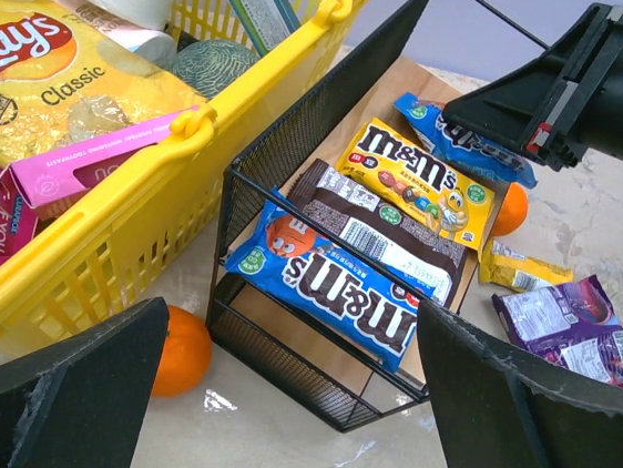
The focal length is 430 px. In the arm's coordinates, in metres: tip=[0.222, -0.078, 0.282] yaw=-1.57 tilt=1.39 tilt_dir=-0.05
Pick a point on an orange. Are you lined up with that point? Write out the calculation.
Orange: at (183, 349)
Where the gripper would land if it went straight down: (218, 425)
Offset right in the picture ≈ -0.037 m
Offset up in the picture ≈ 0.045 m
Picture right, in the arm's axes = (cos(yaw), sin(yaw)) = (cos(-1.57), sin(-1.57)) = (0.001, -1.000)
Picture up, in the arm's axes = (-sin(yaw), cos(yaw)) = (1.000, 0.001)
Move = offset right * picture right + offset up * picture up = -0.037 * (0.001, -1.000) + 0.045 * (1.000, 0.001) = (0.045, 0.037) m
Target = tip + move = (0.222, -0.078) + (0.045, 0.037) = (0.267, -0.041) m
Length of the move = sqrt(0.045^2 + 0.037^2) = 0.058 m
Lined up (within 0.02 m)? 0.058 >= 0.02, so no
